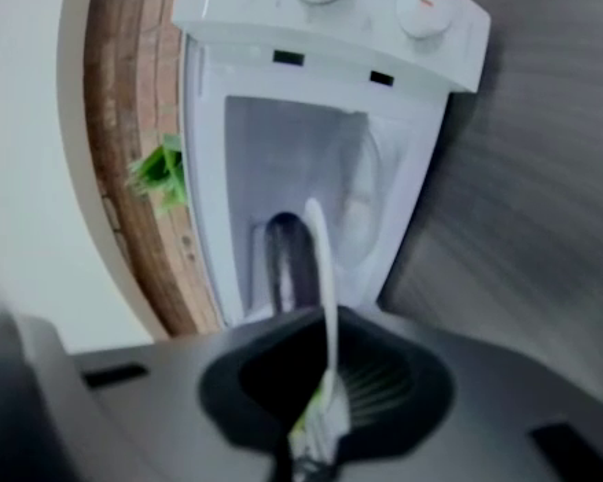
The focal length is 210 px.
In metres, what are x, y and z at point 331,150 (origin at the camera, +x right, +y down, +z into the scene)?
(0.057, -0.177, 0.375)

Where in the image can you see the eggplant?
[282, 261]

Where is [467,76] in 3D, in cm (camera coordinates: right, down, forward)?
(13.5, -13.3, 10.3)

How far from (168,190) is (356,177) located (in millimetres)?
264

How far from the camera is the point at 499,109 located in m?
0.104

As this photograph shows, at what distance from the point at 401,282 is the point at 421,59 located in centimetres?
26.7

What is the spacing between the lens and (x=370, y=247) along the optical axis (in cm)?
26.6

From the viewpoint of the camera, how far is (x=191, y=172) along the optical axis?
0.154m

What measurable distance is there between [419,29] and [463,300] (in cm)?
24.1

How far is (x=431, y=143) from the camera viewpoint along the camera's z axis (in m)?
0.171

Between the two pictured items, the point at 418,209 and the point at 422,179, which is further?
the point at 418,209

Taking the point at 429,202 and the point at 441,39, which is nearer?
the point at 441,39

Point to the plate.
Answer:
(327, 275)

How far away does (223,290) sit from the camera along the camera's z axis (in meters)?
0.241

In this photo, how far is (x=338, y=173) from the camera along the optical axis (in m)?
0.356

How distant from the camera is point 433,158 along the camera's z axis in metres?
0.194

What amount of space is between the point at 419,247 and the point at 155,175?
0.336 metres

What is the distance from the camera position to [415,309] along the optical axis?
24.8cm

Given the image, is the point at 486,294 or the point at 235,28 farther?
the point at 486,294
